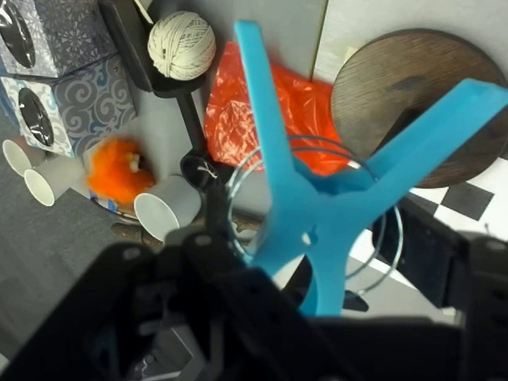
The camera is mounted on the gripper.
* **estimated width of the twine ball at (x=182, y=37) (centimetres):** 7.9
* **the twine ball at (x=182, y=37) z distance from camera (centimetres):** 53.4
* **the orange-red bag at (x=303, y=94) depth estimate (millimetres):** 540
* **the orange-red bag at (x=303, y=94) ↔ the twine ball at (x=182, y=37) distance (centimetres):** 15.4
